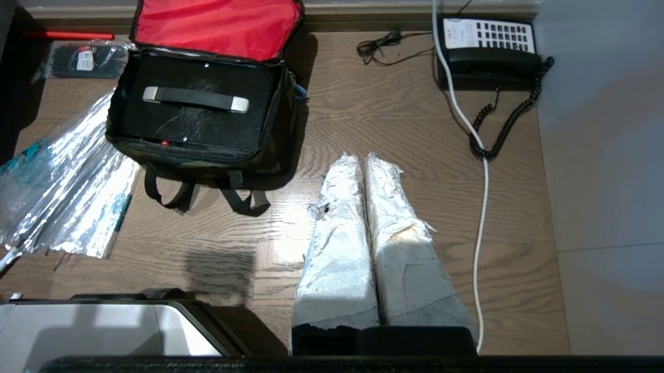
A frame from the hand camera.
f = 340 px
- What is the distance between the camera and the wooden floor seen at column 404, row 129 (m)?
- 0.747 meters
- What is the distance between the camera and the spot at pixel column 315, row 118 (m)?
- 0.763 meters
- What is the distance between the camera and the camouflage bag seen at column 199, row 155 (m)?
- 0.581 meters
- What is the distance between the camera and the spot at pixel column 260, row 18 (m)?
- 0.668 meters
